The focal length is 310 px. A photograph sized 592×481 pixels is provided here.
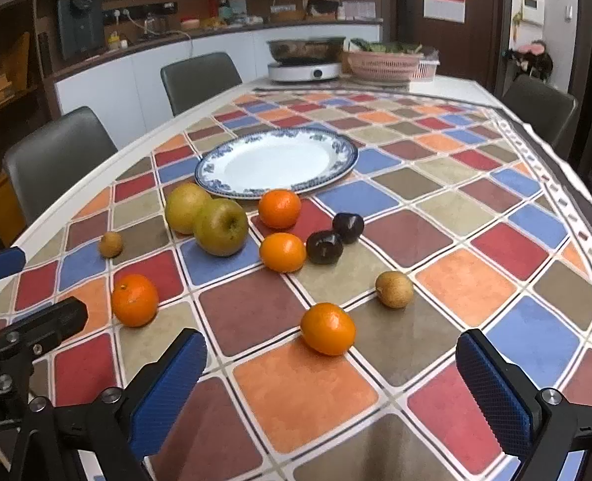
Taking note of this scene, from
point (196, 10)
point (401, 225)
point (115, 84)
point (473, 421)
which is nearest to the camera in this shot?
point (473, 421)

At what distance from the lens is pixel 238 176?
381 millimetres

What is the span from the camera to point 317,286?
231 millimetres

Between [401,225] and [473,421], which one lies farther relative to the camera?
[401,225]

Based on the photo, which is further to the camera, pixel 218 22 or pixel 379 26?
pixel 218 22

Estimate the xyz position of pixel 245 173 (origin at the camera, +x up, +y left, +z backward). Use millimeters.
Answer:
(86, 66, -385)

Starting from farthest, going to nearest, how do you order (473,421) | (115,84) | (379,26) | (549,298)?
1. (379,26)
2. (115,84)
3. (549,298)
4. (473,421)

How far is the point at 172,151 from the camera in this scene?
501 mm

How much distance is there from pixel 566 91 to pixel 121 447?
220.5 cm

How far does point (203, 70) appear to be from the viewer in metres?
0.974

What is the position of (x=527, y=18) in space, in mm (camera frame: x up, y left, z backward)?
(1636, -1602, -1264)

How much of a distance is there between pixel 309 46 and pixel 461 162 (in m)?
0.628

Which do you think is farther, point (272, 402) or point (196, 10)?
point (196, 10)

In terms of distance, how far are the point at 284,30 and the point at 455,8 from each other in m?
1.324

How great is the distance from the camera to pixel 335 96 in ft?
2.286

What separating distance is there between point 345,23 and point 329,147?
5.865ft

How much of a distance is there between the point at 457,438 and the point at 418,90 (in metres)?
0.877

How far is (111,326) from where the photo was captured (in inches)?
8.42

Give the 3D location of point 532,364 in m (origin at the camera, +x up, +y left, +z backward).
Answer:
(-0.086, -0.158, -0.149)

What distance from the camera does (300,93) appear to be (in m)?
0.744

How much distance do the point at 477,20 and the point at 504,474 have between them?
266.2cm

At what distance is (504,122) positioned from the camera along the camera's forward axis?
21.18 inches

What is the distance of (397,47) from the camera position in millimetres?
825
